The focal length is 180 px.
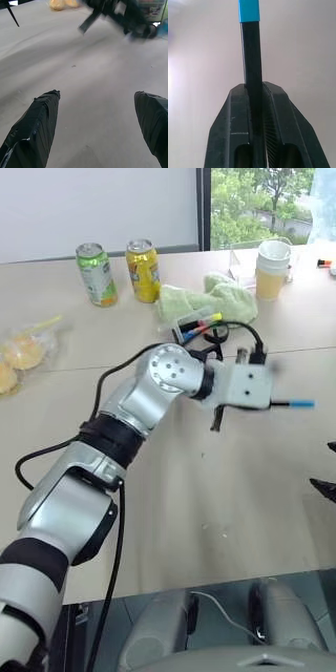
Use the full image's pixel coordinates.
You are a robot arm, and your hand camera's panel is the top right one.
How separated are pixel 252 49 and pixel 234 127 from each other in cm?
4.0

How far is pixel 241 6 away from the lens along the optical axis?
0.083m

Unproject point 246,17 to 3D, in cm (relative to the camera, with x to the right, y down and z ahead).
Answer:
(-0.3, -3.1, 8.4)

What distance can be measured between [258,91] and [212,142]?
34 mm

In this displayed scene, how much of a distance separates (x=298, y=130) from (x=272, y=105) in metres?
0.016

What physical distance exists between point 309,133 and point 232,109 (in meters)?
0.029

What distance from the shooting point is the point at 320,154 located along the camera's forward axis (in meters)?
0.060

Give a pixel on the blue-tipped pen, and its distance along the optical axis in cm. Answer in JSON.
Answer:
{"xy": [250, 61], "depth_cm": 8.5}

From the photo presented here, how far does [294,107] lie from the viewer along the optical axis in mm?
76

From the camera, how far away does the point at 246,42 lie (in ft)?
0.279

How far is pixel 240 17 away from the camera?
8.4cm

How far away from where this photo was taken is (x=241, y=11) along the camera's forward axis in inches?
3.29

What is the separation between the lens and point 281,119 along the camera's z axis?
0.067 meters

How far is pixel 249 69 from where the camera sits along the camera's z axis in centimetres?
8.5

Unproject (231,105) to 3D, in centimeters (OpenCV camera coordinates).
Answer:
(-0.8, 0.9, 7.2)
